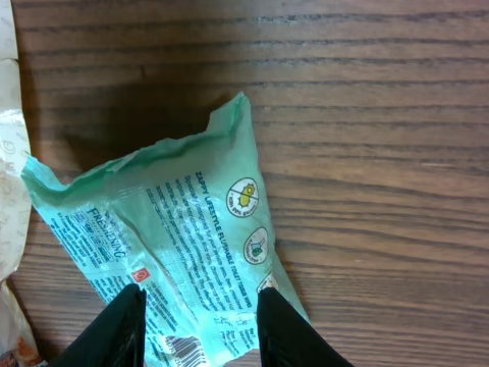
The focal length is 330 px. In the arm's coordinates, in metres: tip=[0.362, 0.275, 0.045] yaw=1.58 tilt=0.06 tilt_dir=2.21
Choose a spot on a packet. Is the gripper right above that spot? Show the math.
Packet: pixel (159, 222)
Going straight down, the gripper lands at: (207, 260)
Gap right in the picture ≈ -0.015 m
Gap up in the picture ≈ 0.015 m
Picture right, in the arm's axes = (cos(yaw), sin(yaw)) = (cos(1.58), sin(1.58)) = (-0.009, 1.000)
Picture up, in the arm's axes = (-sin(yaw), cos(yaw)) = (-1.000, -0.009)
Move = gap right * picture right + gap up * picture up = -0.015 * (-0.009, 1.000) + 0.015 * (-1.000, -0.009) = (-0.015, -0.015) m
Goal = tip + move = (0.362, 0.275) + (-0.015, -0.015) = (0.347, 0.260) m
Length of the move = sqrt((-0.015)^2 + (-0.015)^2) = 0.021 m
Lined up (within 0.02 m)? 0.021 >= 0.02, so no
